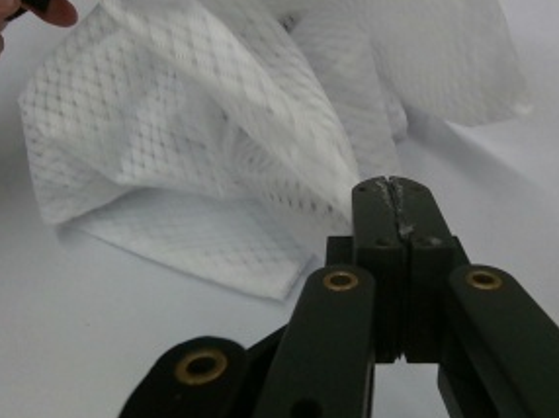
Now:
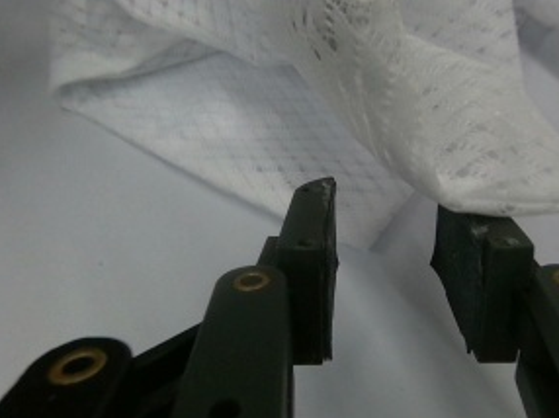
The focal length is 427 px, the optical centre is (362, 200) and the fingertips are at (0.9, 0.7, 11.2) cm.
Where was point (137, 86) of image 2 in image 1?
[116, 207]
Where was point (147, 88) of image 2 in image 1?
[126, 210]
